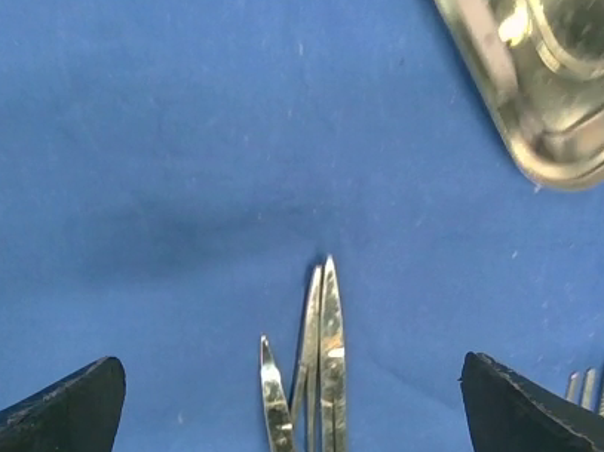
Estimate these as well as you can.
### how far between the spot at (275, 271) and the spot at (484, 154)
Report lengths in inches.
roughly 3.8 in

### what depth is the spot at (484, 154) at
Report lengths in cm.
Estimated at 23.4 cm.

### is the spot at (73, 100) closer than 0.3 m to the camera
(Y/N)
Y

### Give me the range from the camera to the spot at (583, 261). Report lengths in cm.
Around 25.3 cm.

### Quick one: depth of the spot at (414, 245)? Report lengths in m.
The depth is 0.236 m.

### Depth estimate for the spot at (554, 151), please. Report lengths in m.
About 0.237 m from the camera.

